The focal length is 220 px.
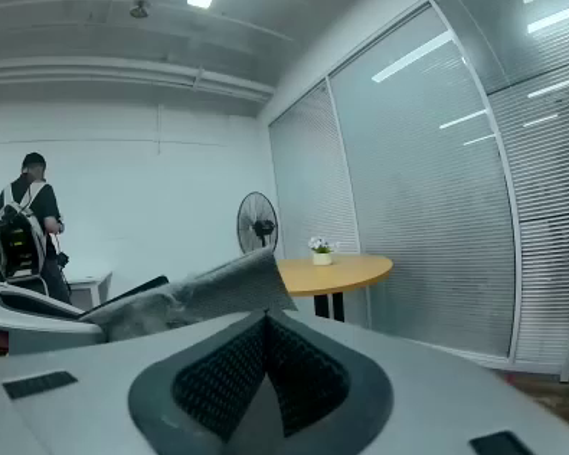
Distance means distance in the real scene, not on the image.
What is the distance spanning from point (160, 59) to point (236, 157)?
156.9 centimetres

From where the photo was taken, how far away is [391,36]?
1.199 m

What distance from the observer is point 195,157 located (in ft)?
7.633

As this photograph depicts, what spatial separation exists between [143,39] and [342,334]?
3316mm

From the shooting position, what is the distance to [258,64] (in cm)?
254.5

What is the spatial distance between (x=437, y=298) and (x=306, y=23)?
113.70 inches

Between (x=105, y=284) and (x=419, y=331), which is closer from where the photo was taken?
(x=419, y=331)

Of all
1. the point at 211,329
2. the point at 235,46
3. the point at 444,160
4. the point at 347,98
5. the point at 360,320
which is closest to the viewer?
the point at 211,329

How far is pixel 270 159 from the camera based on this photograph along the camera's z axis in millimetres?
2685

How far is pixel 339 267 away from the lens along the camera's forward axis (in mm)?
1294

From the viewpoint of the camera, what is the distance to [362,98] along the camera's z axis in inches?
60.47

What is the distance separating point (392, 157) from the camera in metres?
1.432

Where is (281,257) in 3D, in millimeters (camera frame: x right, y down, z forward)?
(-33, 366, 2676)

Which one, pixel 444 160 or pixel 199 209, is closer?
pixel 444 160

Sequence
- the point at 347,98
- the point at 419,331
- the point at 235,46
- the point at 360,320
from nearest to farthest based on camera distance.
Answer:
the point at 419,331 < the point at 347,98 < the point at 360,320 < the point at 235,46

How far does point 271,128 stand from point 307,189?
41.70 inches

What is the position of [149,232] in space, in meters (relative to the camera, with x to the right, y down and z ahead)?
(-1.413, 0.078, 2.033)

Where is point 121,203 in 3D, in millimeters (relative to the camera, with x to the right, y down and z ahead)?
(-1676, -213, 1883)

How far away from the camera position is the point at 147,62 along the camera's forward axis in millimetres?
1556

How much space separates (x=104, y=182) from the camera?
1.781 m

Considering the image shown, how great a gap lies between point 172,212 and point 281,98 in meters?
1.868

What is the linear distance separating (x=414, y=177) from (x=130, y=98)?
116.91 inches
